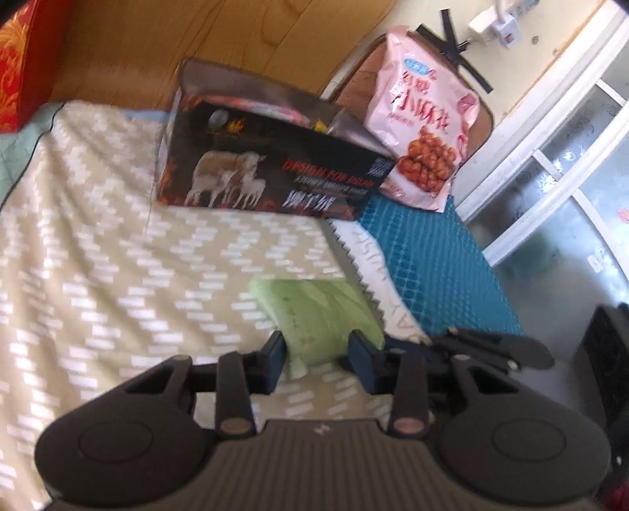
distant one of pixel (252, 283), the black open-top box at (271, 173) ... the black open-top box at (271, 173)
range pixel (253, 151) to the black open-top box at (271, 173) ... 2.6 centimeters
3D distance between pixel (293, 164) and pixel (252, 283) ... 9.6 centimeters
deeper object, pixel (91, 161) vs pixel (108, 312) ... pixel (91, 161)
real distance pixel (91, 161) to pixel (173, 204) ... 8.5 centimeters
pixel (293, 164) distance from lens ... 21.0 centimeters
pixel (312, 135) / pixel (108, 312) distance ... 17.5 centimeters
pixel (312, 135) camera depth ... 19.6 centimeters
